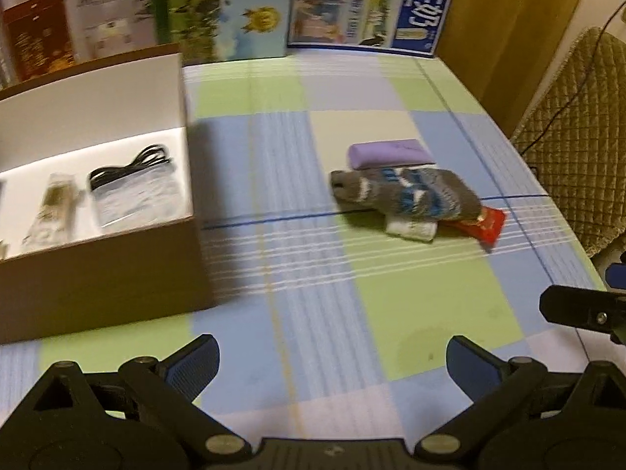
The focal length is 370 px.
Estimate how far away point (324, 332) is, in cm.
29.3
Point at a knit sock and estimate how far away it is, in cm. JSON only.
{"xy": [420, 193], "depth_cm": 33.2}
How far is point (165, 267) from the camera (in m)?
0.222
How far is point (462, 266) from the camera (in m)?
0.353
